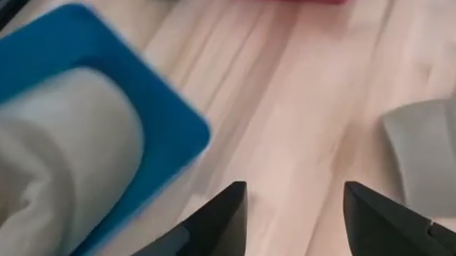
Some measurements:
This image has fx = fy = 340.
the blue tray seen at (67, 41) lateral position vs fingertips: Left 21 cm.
end effector approach distance the blue tray seen at (67, 41): 25 cm.
